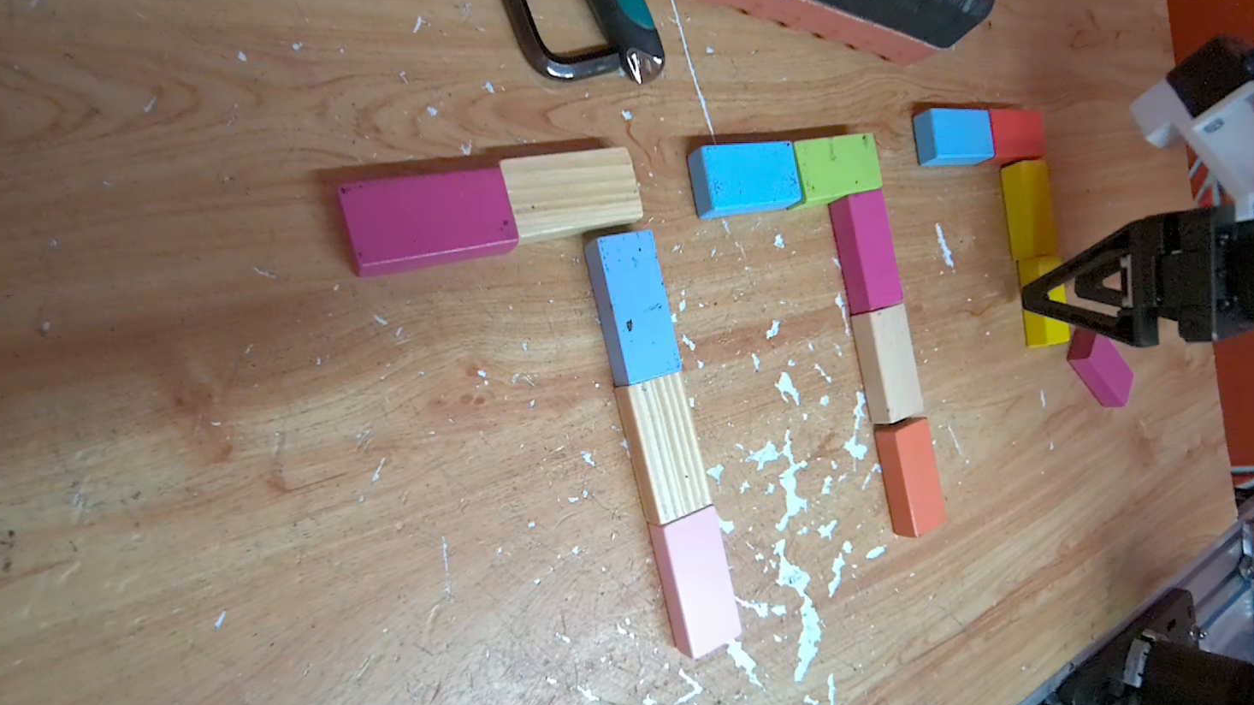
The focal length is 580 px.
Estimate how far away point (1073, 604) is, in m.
0.421
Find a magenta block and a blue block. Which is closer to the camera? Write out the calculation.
Magenta block: pixel (434, 217), depth ≈ 21.2 cm
Blue block: pixel (623, 264), depth ≈ 24.7 cm
Depths: 21.2 < 24.7
Closer to the camera: magenta block
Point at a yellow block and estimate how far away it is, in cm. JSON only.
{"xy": [1028, 204], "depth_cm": 39.0}
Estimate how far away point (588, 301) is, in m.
0.255
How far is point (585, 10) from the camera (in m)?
0.257
